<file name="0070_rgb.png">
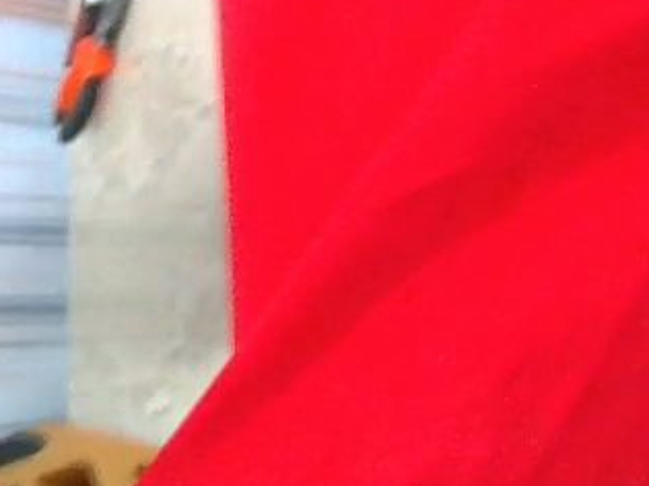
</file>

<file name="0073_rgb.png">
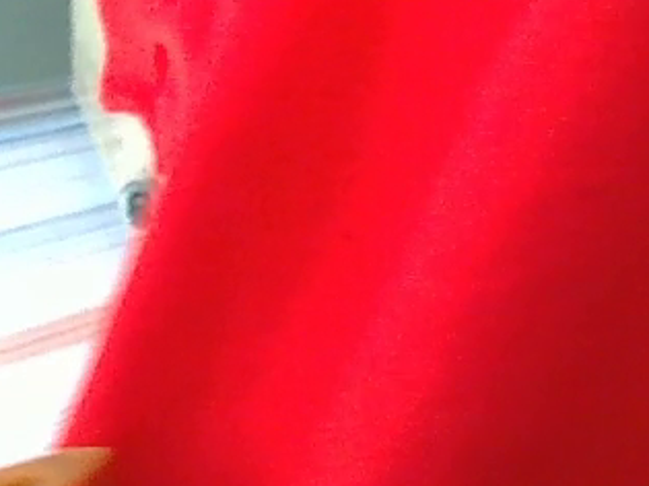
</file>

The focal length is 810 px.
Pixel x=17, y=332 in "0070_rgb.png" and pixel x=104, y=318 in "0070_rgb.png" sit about 15.6 cm from each other.
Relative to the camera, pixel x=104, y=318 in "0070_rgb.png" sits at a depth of 67.2 cm.
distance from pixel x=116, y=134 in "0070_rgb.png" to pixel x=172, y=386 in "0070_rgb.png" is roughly 21.6 cm
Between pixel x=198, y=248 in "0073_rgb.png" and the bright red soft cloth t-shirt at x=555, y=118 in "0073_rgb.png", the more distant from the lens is pixel x=198, y=248 in "0073_rgb.png".
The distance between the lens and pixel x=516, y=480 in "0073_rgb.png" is 7.9 cm.
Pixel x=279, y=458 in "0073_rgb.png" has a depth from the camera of 9.8 cm.
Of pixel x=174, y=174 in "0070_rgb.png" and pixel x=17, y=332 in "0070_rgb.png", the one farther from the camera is pixel x=17, y=332 in "0070_rgb.png".
